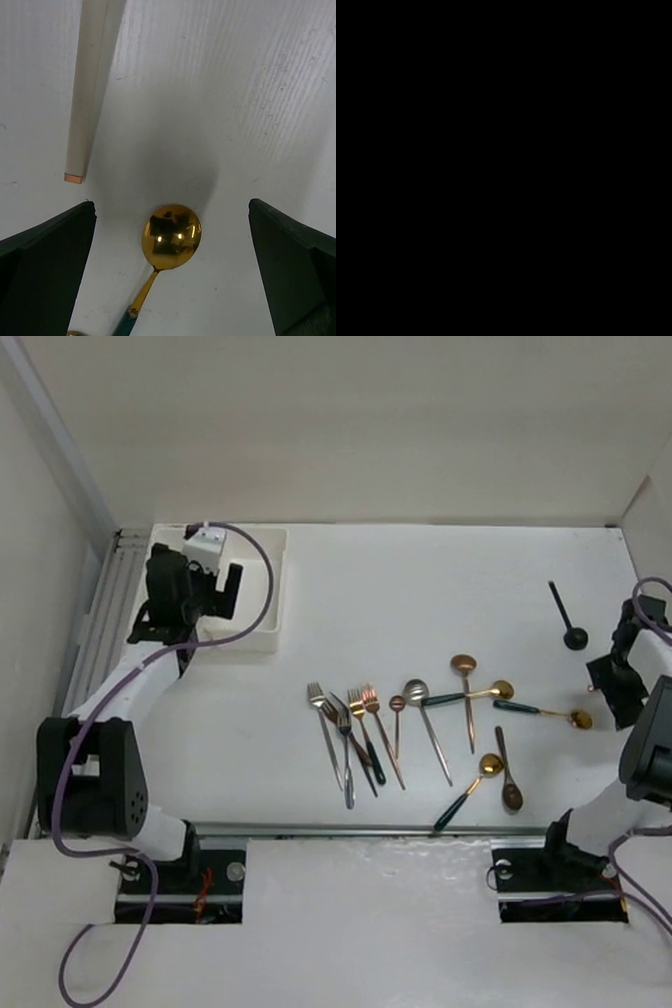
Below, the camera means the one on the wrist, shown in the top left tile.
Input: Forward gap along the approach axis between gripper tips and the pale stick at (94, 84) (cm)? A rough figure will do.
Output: approx. 6 centimeters
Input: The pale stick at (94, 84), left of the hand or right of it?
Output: left
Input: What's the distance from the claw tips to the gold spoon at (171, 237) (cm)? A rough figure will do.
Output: approx. 5 centimeters
